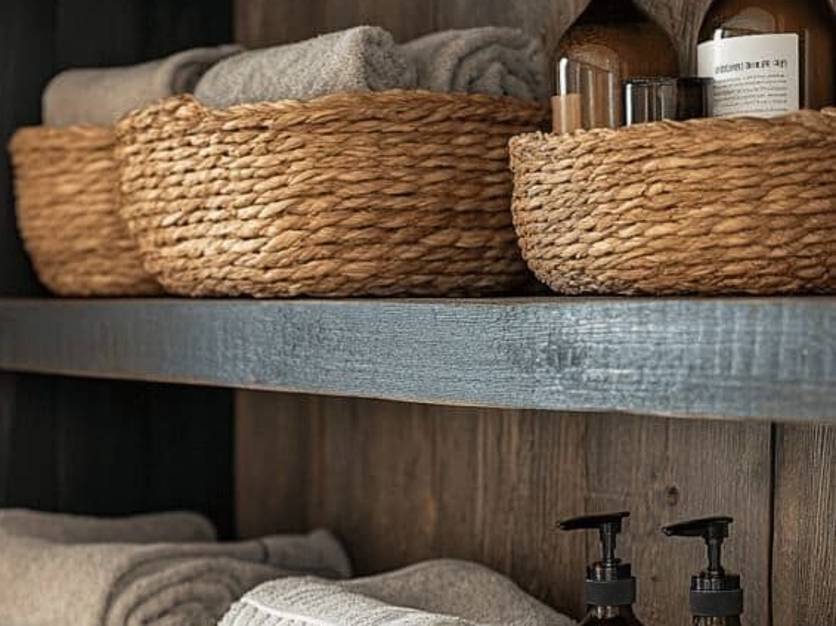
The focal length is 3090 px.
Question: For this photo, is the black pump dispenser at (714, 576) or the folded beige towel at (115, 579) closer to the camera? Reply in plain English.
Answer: The black pump dispenser is closest.

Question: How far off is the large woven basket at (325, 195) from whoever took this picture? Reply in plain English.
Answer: The depth is 1.81 m.

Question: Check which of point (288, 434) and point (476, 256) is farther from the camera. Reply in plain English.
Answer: Probably point (288, 434).

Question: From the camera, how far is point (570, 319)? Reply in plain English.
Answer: It's 1.64 m away.

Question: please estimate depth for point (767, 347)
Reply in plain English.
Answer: Looks like 1.54 m.

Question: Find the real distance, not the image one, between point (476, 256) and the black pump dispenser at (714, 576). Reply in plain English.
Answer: About 0.26 m apart.

